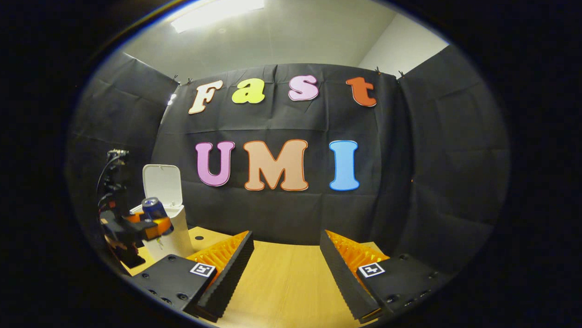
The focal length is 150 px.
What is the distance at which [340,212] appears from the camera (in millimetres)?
770

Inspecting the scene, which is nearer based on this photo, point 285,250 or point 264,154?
point 285,250

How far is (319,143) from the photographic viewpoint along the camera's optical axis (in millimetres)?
828

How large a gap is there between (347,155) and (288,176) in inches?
13.80

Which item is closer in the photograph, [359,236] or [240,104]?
[359,236]

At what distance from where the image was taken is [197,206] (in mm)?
861

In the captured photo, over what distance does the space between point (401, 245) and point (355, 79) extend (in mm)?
1373

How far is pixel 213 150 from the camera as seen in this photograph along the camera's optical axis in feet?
2.94

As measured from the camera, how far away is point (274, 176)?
0.83 metres

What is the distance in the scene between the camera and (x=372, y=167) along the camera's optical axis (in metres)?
0.78

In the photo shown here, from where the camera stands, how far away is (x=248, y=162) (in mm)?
860

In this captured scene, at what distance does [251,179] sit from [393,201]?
2.844ft

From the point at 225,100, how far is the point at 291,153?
0.67m

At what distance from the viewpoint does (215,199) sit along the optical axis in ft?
2.80

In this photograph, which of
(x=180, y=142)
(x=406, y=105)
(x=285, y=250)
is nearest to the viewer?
(x=285, y=250)

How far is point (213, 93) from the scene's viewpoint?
3.247ft

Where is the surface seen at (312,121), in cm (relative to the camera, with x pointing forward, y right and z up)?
(85.1, 12.8, 28.4)

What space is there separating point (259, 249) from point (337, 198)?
1.738 feet

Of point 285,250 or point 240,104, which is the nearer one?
point 285,250

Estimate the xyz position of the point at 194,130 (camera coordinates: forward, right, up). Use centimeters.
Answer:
(94.3, -70.5, 29.7)

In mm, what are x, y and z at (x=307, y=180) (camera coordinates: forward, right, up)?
(808, 91, -100)

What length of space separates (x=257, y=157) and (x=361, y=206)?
67.1 centimetres

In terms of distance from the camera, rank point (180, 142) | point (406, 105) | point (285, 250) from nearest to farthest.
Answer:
1. point (285, 250)
2. point (406, 105)
3. point (180, 142)
